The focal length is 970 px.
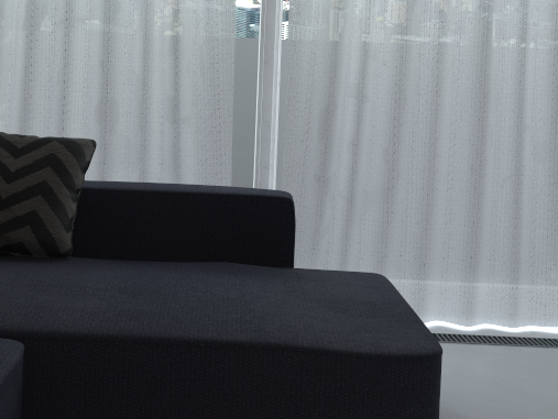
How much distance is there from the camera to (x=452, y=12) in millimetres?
3370

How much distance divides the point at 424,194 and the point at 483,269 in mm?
337

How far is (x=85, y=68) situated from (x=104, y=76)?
0.36 feet

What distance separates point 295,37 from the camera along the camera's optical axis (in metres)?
3.32

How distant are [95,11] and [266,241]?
45.0 inches

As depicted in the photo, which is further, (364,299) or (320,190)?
(320,190)

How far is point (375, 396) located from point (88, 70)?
1.85 meters

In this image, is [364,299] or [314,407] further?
[364,299]

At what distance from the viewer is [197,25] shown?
11.1 ft

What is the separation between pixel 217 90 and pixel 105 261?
3.24ft

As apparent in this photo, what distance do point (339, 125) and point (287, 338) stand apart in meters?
1.50

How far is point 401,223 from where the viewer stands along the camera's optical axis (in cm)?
345

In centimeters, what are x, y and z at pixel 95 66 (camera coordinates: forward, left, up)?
(337, 65, 50)

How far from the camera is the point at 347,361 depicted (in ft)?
6.54

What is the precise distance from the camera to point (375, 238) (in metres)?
3.42

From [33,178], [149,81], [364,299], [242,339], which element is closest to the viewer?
[242,339]

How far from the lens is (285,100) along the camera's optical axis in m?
3.35

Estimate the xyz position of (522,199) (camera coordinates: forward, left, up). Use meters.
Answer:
(3.43, -0.83, 0.04)

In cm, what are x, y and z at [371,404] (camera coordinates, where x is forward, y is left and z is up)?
(201, -18, -39)

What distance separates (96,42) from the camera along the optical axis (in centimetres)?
336

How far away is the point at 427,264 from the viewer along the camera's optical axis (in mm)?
3433

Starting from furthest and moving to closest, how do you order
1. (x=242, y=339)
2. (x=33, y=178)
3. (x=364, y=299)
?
(x=33, y=178), (x=364, y=299), (x=242, y=339)
